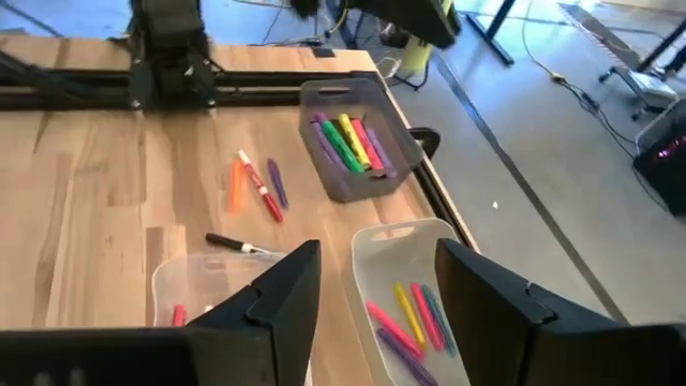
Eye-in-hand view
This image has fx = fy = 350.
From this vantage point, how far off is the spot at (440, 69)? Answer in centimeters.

260.5

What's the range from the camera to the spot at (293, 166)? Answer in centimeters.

54.2

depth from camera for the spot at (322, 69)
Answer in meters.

0.704

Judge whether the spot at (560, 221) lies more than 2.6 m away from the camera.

nope

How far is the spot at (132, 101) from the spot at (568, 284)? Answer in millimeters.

1856

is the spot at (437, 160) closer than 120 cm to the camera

nope

